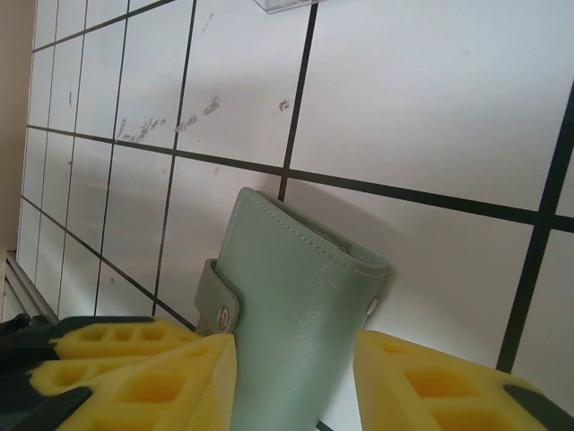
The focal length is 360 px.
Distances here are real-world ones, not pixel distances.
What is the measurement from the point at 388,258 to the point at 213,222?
107mm

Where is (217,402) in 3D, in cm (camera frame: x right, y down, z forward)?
(-1.5, 3.9, 7.4)

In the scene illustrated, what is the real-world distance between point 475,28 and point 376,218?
0.224 feet

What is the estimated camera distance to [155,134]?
24.6 centimetres

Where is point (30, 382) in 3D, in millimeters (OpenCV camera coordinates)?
(-84, 53, 115)

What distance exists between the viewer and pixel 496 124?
10.5 centimetres

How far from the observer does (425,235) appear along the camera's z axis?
0.12 meters

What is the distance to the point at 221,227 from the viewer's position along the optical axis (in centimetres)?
19.4

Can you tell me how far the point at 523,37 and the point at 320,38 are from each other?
0.253ft

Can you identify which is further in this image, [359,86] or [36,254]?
[36,254]

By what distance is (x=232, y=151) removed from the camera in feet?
0.62

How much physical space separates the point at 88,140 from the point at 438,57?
1.062 feet

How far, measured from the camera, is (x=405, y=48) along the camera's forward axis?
0.12 meters

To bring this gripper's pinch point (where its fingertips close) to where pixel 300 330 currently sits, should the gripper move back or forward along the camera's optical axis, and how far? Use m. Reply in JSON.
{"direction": "forward", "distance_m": 0.035}

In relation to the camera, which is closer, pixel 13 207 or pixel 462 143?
pixel 462 143

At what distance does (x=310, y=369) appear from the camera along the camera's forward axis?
0.13 metres

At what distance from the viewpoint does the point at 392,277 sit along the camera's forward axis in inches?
4.99

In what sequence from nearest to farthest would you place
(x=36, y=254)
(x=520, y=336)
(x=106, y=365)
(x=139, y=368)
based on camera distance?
(x=139, y=368)
(x=520, y=336)
(x=106, y=365)
(x=36, y=254)

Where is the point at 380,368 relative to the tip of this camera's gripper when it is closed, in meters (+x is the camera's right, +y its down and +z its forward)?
(0.016, -0.005, -0.024)

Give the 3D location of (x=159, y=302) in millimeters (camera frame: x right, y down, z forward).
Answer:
(-86, 56, 239)

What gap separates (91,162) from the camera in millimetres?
328

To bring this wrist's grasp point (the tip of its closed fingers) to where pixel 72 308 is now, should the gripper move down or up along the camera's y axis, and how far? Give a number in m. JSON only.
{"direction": "down", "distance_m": 0.056}

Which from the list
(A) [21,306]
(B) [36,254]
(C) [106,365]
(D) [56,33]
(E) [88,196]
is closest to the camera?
(C) [106,365]

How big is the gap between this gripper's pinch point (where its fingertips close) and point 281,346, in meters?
0.04

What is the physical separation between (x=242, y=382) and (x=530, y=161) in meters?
0.13

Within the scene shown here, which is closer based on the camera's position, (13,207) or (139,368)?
(139,368)

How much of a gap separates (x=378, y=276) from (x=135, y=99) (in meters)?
0.23
